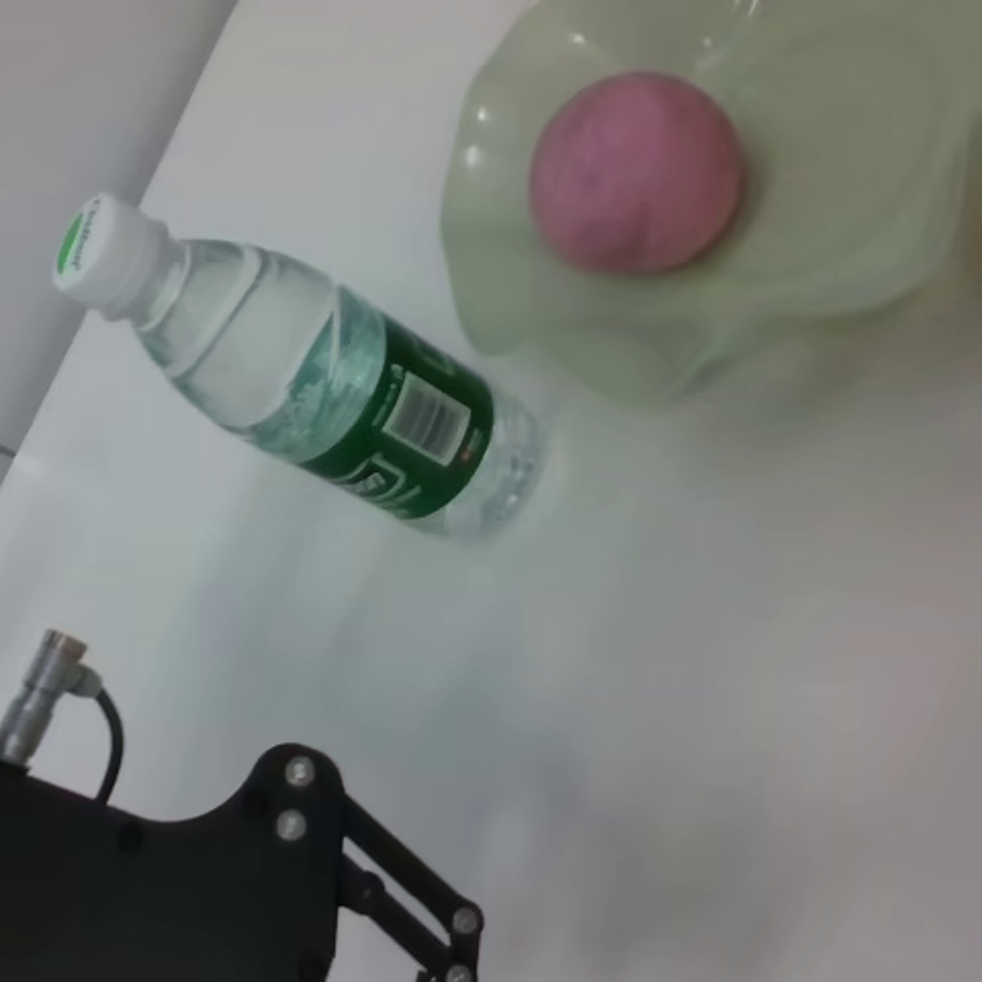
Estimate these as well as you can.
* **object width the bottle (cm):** 5.7
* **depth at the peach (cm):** 38.5
